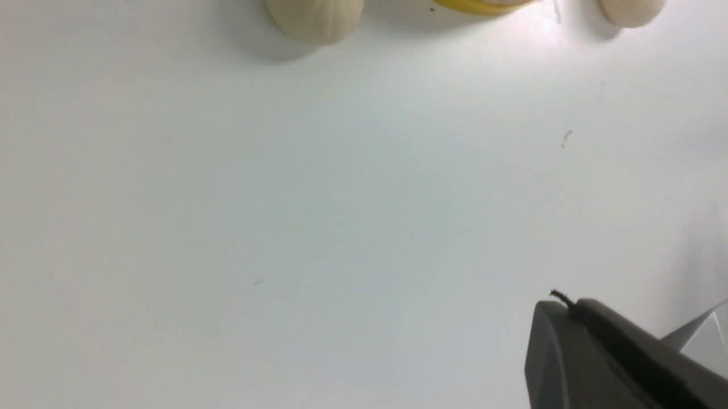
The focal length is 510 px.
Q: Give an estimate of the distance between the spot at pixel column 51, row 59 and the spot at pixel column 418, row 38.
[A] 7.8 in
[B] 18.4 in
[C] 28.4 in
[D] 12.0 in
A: A
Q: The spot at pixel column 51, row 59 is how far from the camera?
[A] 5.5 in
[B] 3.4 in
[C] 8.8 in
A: C
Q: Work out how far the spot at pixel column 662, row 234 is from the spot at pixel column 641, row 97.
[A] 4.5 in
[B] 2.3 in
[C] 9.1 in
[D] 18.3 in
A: A
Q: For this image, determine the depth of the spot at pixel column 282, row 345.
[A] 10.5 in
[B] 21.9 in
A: A
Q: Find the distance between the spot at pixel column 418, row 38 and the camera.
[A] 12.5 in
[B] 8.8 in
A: A
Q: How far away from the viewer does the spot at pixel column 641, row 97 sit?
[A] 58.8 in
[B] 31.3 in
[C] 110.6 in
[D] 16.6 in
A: D
